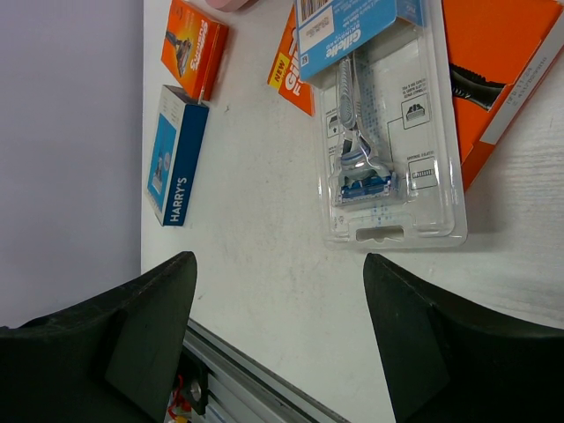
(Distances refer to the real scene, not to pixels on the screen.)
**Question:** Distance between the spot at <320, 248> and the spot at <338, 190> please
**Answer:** Straight line: 7.8 centimeters.

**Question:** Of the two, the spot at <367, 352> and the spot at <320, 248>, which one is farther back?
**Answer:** The farther one is the spot at <320, 248>.

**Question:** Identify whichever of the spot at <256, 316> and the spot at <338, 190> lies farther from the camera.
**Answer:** The spot at <256, 316> is farther.

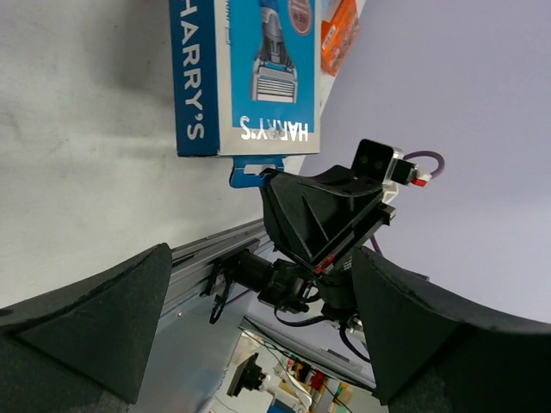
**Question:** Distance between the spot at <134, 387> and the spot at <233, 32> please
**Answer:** Straight line: 16.6 centimeters.

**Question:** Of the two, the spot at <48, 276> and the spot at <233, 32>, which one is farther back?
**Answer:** The farther one is the spot at <48, 276>.

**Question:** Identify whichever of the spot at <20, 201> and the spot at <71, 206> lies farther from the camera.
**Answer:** The spot at <71, 206> is farther.

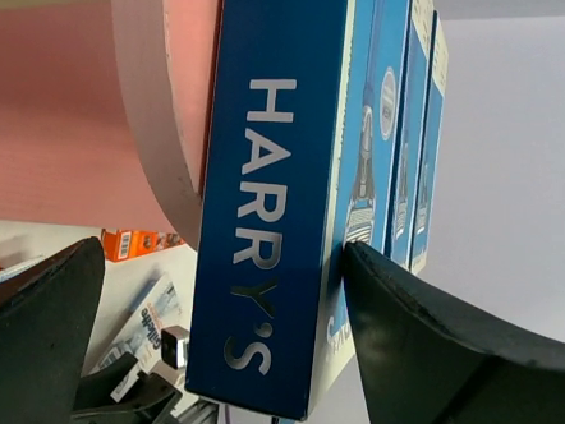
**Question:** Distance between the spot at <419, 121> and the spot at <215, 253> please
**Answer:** Straight line: 21.1 centimeters.

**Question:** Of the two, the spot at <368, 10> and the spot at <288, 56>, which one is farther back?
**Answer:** The farther one is the spot at <368, 10>.

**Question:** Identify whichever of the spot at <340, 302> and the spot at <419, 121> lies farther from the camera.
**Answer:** The spot at <419, 121> is farther.

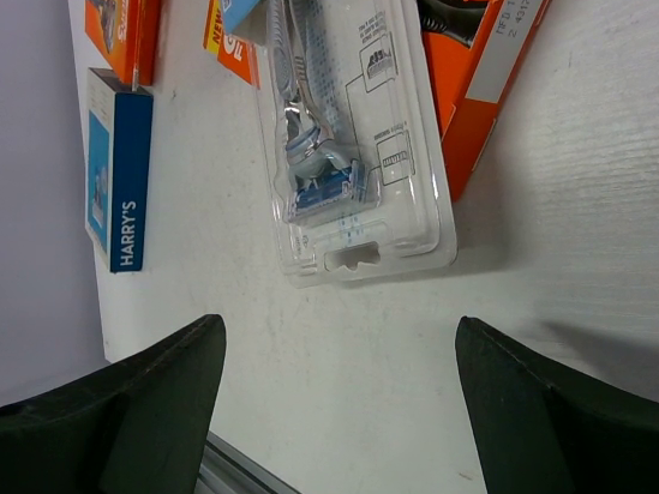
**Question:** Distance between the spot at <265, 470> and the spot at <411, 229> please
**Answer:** Straight line: 23.9 centimeters.

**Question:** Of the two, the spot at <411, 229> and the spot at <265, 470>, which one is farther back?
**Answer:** The farther one is the spot at <265, 470>.

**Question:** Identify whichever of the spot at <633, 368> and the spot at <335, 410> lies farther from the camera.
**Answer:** The spot at <335, 410> is farther.

